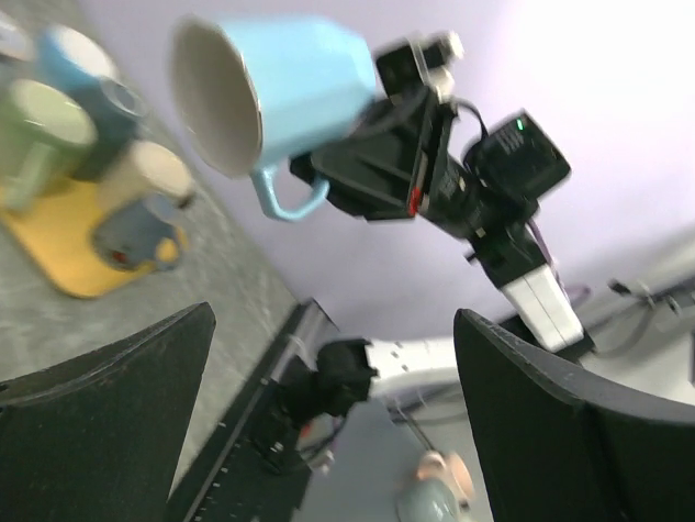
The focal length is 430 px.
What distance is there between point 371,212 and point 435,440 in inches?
30.93

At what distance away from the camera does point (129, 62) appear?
30.81 inches

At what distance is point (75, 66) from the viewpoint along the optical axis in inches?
19.27

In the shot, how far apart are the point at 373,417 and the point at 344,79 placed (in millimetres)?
726

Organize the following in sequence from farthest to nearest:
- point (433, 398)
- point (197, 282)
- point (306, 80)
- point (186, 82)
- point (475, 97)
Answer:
point (433, 398) > point (475, 97) > point (197, 282) > point (186, 82) > point (306, 80)

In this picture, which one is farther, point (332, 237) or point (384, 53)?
point (332, 237)

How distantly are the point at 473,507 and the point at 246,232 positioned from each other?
0.699m

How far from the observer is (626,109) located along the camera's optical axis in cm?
70.0

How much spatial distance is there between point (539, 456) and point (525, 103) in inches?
29.60

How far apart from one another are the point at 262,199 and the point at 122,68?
2.350ft

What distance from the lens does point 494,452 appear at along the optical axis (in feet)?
0.344

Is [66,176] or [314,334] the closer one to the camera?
[66,176]

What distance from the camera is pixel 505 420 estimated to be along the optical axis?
0.098m

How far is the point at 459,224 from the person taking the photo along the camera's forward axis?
0.378 metres

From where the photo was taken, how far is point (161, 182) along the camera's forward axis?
514mm

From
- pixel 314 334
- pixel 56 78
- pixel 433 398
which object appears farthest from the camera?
pixel 433 398

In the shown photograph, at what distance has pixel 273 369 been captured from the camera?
0.645m

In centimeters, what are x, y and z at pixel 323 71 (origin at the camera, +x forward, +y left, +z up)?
(23.8, 1.3, 10.5)

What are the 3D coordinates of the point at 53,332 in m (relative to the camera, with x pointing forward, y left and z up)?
(0.400, 0.277, -0.067)

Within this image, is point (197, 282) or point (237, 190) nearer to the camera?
point (197, 282)

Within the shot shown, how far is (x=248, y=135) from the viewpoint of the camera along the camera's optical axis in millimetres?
236

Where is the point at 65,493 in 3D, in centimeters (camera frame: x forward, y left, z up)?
(7.4, 5.0, -4.1)

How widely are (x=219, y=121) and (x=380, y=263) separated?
60.9 cm
